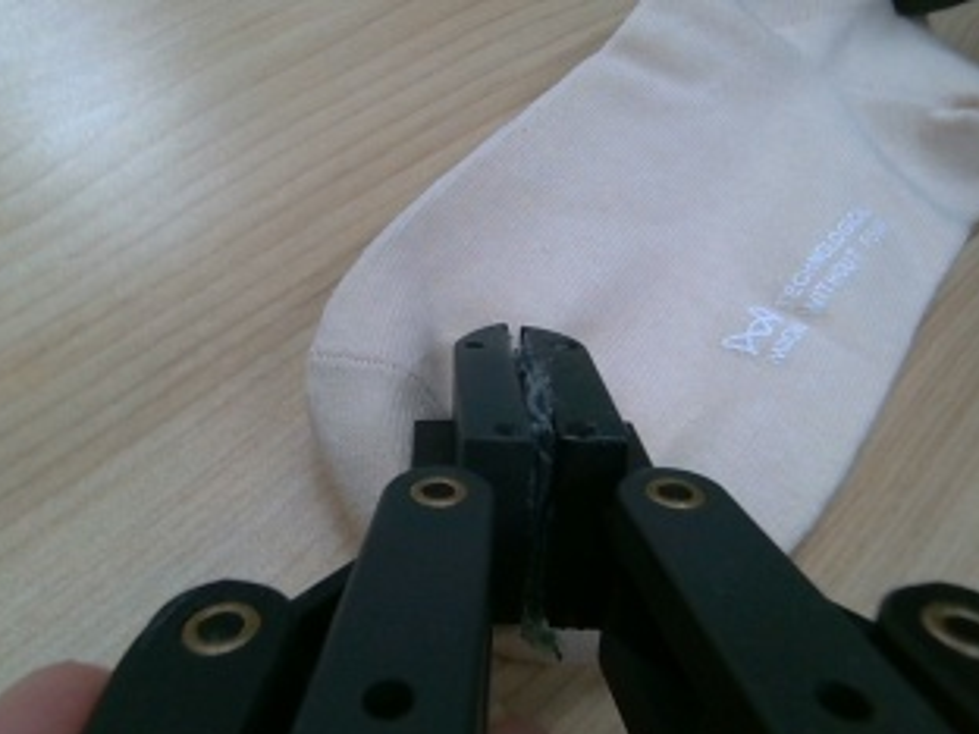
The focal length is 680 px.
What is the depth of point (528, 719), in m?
0.09
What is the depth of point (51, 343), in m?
0.12
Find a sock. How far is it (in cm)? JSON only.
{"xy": [710, 214], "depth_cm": 14.0}
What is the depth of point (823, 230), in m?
0.14
